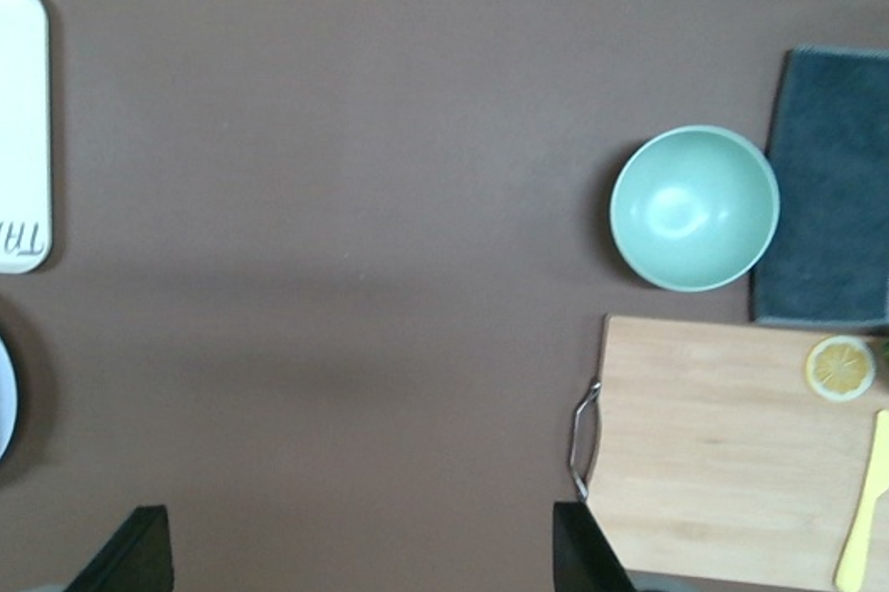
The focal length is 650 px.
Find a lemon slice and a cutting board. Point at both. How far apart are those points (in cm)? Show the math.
Lemon slice: pixel (841, 366), depth ≈ 56.7 cm
Cutting board: pixel (728, 475), depth ≈ 58.6 cm
Gap in the image plane ≈ 13.6 cm
Depth gap = 58.6 - 56.7 = 1.9 cm
Total distance = sqrt(gap in the image plane^2 + depth gap^2) = sqrt(13.6^2 + 1.9^2) = 13.7 cm
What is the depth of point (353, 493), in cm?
62.4
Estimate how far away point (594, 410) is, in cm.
59.5
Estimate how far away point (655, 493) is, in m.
0.592
